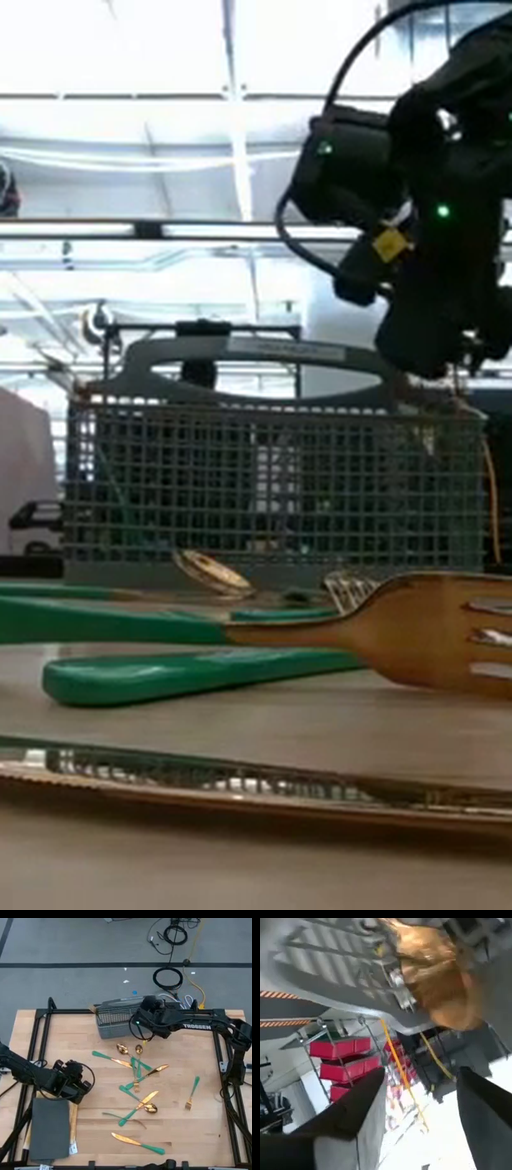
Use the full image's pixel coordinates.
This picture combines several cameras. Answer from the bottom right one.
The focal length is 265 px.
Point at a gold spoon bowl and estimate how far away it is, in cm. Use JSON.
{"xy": [438, 980], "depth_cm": 15.3}
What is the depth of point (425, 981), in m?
0.155
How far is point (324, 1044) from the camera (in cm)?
341.1
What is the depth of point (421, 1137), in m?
3.689
